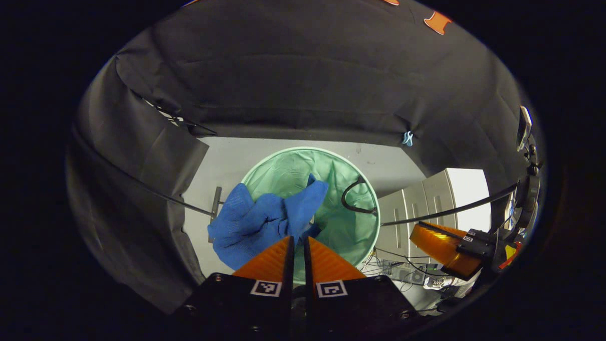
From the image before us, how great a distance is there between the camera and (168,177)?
58.8 cm

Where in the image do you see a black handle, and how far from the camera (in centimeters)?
(353, 199), 44.5 centimeters

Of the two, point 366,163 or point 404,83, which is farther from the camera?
point 366,163

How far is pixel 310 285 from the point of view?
0.235 ft

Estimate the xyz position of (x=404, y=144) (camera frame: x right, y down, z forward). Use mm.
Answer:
(776, -226, 1042)

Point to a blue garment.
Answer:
[264,223]

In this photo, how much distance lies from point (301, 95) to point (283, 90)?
3.33 inches

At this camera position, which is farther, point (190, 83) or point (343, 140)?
point (343, 140)

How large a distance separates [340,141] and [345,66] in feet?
1.87

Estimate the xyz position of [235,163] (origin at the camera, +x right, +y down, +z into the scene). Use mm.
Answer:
(-371, -43, 831)

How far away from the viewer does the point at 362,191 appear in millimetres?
420

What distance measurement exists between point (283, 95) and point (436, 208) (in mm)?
784

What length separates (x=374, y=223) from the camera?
0.37 m

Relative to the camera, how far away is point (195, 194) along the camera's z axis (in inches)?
28.06

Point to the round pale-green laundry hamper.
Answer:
(344,223)

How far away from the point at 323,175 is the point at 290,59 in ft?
1.64

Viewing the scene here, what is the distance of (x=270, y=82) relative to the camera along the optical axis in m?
0.56

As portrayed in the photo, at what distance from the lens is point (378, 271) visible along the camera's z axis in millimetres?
624

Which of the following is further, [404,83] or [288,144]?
[288,144]

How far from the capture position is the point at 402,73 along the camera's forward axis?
1.455ft
